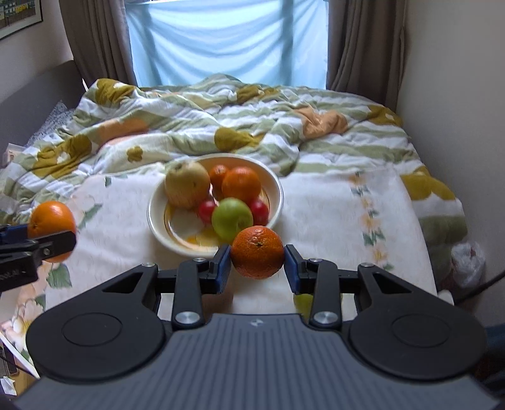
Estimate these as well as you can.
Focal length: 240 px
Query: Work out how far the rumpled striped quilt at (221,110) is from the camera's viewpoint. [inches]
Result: ~40.1 inches
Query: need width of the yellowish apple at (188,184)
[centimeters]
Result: ~6.8 centimeters
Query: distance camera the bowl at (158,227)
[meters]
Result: ~0.299 meters
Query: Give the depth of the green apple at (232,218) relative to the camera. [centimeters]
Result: ~27.9 centimeters
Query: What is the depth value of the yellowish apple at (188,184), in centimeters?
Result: ~31.7 centimeters
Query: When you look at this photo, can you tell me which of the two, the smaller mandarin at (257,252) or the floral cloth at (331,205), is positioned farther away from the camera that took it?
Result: the floral cloth
